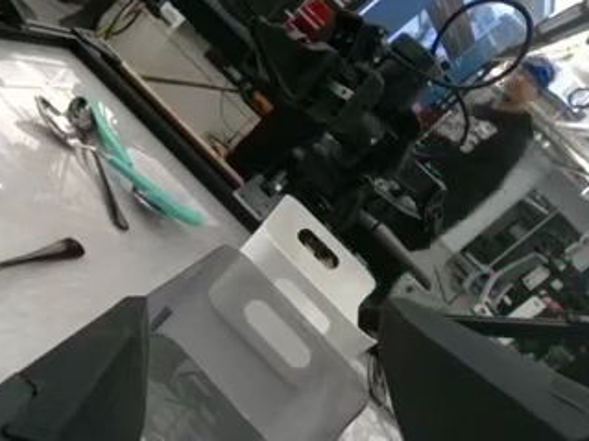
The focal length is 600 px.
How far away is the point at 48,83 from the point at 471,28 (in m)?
0.854

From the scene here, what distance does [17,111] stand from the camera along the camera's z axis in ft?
1.616

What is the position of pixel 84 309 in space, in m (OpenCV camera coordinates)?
(-0.136, 0.057, 0.372)

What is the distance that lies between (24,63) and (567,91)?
4.364m

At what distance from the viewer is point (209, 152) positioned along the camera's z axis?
2.745 ft

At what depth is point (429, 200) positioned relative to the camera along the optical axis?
868 mm

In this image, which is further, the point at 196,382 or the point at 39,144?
the point at 39,144

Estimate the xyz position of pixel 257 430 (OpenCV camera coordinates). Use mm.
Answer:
(-27, 147, 418)

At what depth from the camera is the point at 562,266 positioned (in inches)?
160.80

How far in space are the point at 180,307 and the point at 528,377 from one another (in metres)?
0.381

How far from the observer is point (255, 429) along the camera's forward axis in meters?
0.418

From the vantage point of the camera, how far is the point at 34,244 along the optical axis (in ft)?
1.243

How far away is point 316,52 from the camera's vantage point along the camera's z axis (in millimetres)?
579

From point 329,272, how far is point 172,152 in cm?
25.7

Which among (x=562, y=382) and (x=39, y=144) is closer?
(x=562, y=382)

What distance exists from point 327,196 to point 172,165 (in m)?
0.191

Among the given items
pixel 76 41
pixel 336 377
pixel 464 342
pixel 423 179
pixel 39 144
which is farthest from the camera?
pixel 423 179

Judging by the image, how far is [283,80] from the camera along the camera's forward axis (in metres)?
0.581

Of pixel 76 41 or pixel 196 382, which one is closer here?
pixel 196 382

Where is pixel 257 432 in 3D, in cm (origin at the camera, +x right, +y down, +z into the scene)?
(-2.7, 14.7, 41.5)

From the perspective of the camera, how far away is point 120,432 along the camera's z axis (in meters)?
0.080

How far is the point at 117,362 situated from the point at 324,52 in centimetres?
53.4

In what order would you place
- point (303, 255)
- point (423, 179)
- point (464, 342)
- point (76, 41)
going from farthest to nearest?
point (423, 179) > point (76, 41) > point (303, 255) > point (464, 342)
